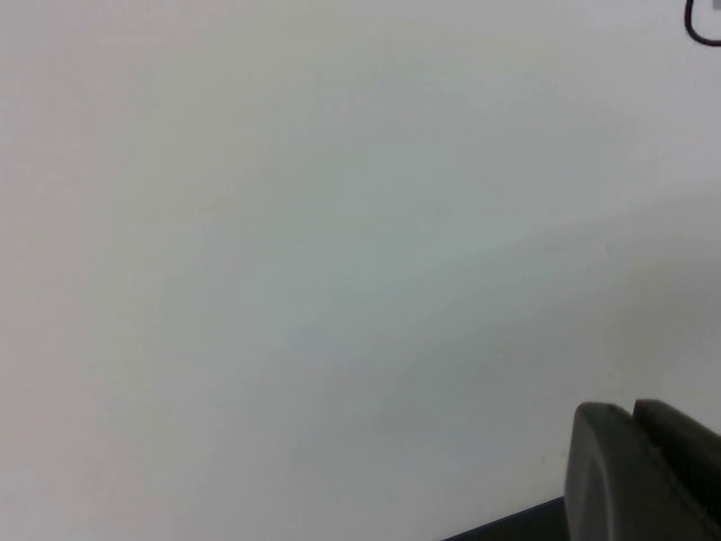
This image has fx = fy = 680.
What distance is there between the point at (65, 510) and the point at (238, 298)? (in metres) 0.213 metres.
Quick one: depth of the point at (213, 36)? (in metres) 0.436 metres.
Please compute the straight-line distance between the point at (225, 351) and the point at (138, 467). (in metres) 0.115 metres.
